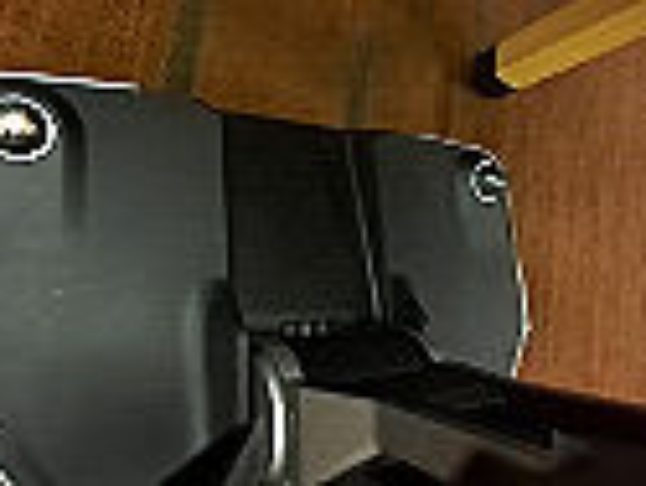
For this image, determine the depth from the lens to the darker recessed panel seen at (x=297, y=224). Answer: Roughly 0.536 metres
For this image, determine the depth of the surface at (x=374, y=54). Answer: Roughly 0.933 metres
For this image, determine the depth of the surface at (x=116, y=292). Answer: Roughly 0.404 metres
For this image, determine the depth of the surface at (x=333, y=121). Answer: Roughly 0.874 metres
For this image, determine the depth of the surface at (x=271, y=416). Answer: Roughly 0.367 metres
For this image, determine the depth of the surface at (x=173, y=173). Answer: Roughly 0.446 metres
